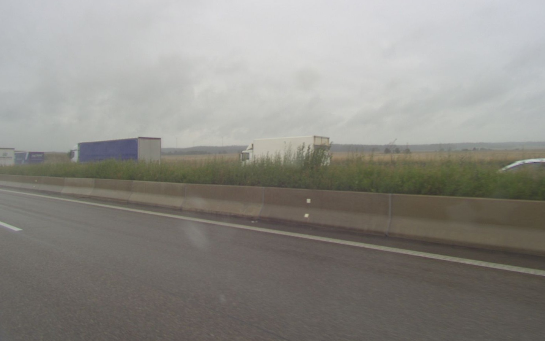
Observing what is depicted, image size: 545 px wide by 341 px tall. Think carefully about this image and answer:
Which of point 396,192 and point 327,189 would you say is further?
point 327,189

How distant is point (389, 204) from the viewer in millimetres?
7869

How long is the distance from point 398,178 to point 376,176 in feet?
2.28

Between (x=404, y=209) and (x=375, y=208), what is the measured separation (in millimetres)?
620

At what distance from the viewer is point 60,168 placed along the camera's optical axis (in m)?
21.2

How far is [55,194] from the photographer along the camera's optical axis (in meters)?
19.6

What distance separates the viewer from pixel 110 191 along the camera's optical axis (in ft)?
52.2

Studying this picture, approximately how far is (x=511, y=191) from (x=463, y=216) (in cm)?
87

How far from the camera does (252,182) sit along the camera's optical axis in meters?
10.8

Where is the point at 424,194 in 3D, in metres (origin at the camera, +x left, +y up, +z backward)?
(-3.05, -0.45, -7.79)

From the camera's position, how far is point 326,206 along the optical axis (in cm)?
888

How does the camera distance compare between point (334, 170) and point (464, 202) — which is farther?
point (334, 170)

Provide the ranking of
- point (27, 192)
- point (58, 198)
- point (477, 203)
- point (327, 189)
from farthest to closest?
point (27, 192) → point (58, 198) → point (327, 189) → point (477, 203)

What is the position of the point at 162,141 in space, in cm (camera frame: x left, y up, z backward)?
(1053, 266, -3575)

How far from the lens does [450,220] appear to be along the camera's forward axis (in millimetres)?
7113

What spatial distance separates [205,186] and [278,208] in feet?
10.2

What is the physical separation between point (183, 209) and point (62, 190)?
34.9ft

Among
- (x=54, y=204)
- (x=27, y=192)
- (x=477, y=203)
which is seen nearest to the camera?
(x=477, y=203)

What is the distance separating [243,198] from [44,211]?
727cm

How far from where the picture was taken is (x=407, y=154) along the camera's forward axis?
8.39 m

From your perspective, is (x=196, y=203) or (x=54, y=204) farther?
(x=54, y=204)

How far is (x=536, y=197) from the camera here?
6.47 meters

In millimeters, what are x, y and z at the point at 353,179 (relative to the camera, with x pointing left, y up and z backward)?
(-1895, -201, -9009)
